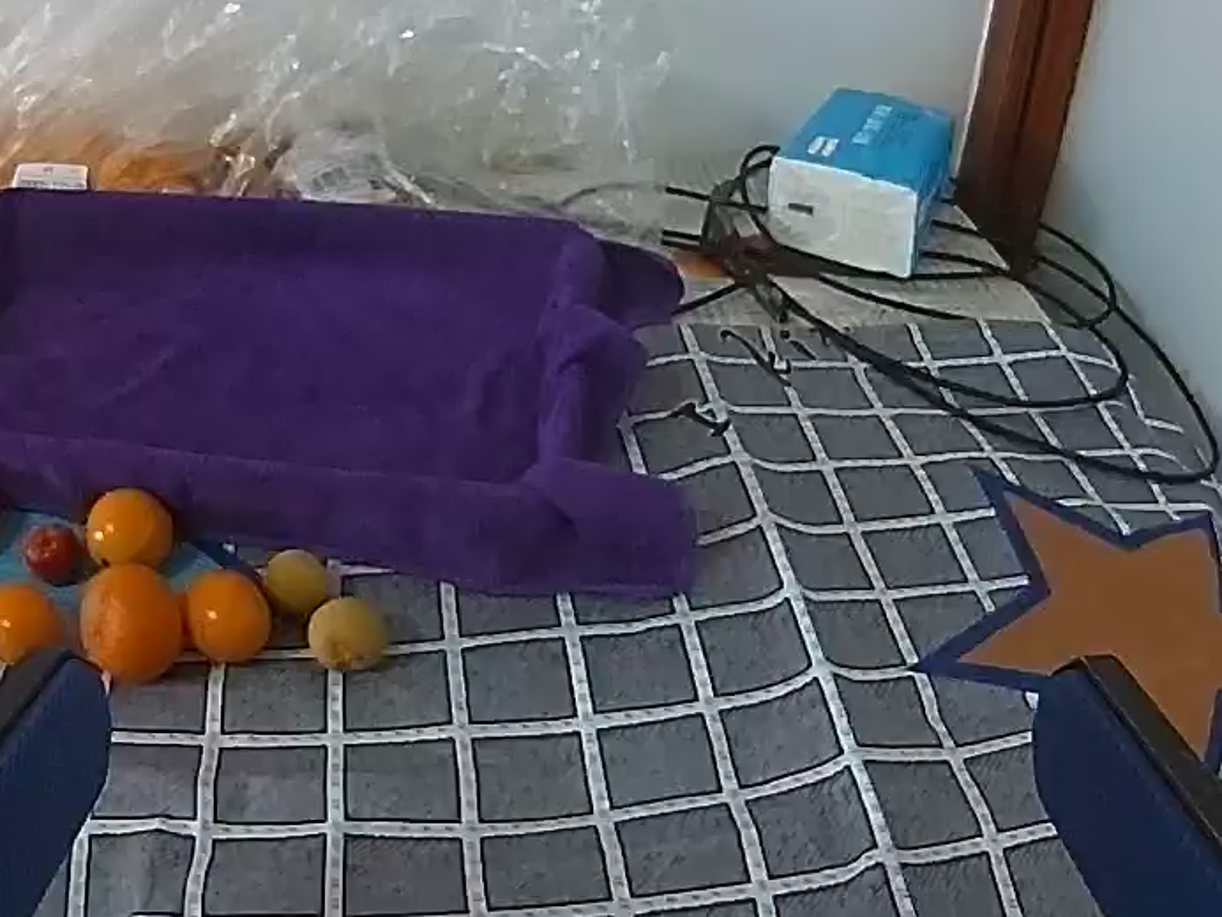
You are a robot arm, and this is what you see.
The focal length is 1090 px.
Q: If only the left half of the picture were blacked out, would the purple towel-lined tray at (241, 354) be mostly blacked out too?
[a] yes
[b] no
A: a
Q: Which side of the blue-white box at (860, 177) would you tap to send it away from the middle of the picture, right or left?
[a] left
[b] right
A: a
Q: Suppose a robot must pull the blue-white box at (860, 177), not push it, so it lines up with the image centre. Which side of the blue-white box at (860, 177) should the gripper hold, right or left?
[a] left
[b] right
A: a
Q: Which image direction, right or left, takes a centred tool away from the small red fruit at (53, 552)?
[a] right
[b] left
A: a
